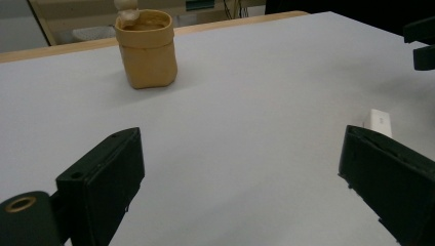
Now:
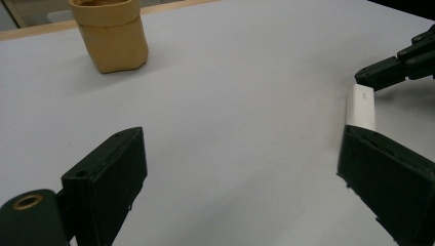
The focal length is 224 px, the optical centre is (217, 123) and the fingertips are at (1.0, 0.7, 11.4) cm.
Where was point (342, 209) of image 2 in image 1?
[350, 217]
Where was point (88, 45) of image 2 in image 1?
[126, 64]
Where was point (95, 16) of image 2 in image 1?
[137, 39]
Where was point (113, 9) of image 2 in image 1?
[152, 34]
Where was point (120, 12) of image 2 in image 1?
[158, 36]
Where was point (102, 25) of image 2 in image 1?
[141, 46]
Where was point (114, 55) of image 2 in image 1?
[148, 73]
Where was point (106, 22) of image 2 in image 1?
[145, 44]
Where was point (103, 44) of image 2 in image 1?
[140, 63]
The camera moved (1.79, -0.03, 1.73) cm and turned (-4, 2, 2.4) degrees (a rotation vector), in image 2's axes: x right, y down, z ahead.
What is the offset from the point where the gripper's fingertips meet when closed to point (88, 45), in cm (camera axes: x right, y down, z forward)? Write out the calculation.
In image 1: (126, 64)
Lens distortion: small
Corrected for the turn = (126, 64) rotated by (4, -2, -2.4) degrees = (112, 50)
Shift in x = 112 - 88 = 24 px
Pixels from centre = 112 - 217 = -105 px
Depth = (focal length · move right - pixels from centre · move ahead) / shift = (224 · 1.79 - (-105) · 1.73) / 24 = (400.96 - (-181.65)) / 24 = 582.61 / 24 = 24.3 cm
Right of the camera ≈ -14.2 cm
Down from the camera ≈ -8.5 cm
Offset = (right, down, depth) - fingertips = (-14.2, -8.5, 24.3) - (1.0, 0.7, 11.4) = (-15.2, -9.2, 12.9) cm
Would the fingertips close on that exact spot? no
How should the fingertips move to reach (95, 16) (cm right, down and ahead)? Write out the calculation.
In image 1: (137, 39)
Lens distortion: small
Corrected for the turn = (137, 39) rotated by (4, -2, -2.4) degrees = (122, 23)
Shift in x = 122 - 95 = 27 px
Pixels from centre = 122 - 217 = -95 px
Depth = (focal length · move right - pixels from centre · move ahead) / shift = (224 · 1.79 - (-95) · 1.73) / 27 = (400.96 - (-164.35)) / 27 = 565.31 / 27 = 20.9 cm
Right of the camera ≈ -11.5 cm
Down from the camera ≈ -10.1 cm
Offset = (right, down, depth) - fingertips = (-11.5, -10.1, 20.9) - (1.0, 0.7, 11.4) = (-12.5, -10.8, 9.5) cm
Would the fingertips close on that exact spot? no
